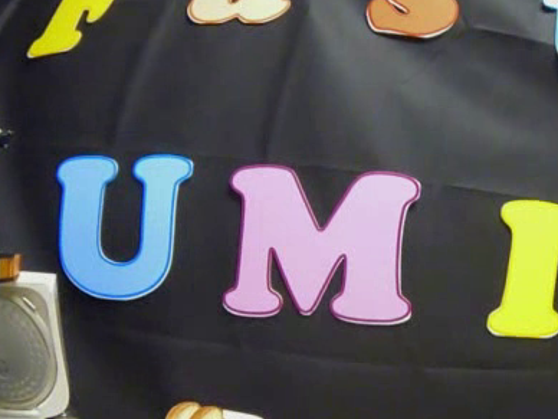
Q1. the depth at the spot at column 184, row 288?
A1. 90.9 cm

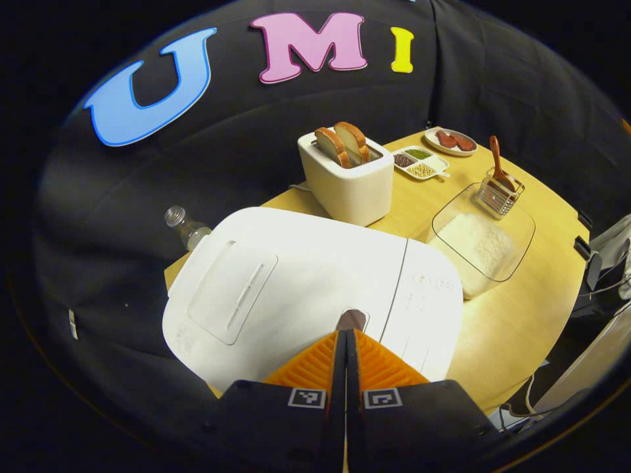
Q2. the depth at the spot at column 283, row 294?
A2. 16.8 cm

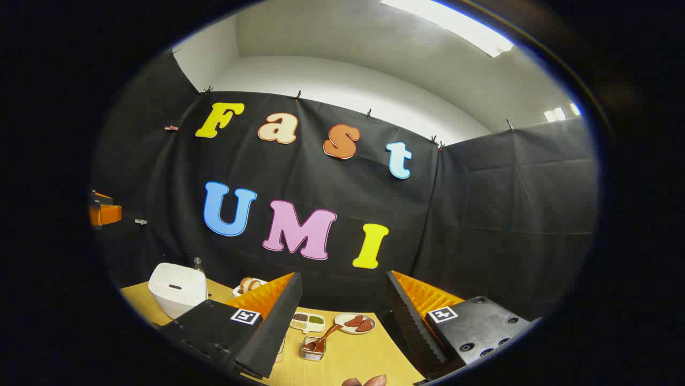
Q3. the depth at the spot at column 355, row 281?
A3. 89.0 cm

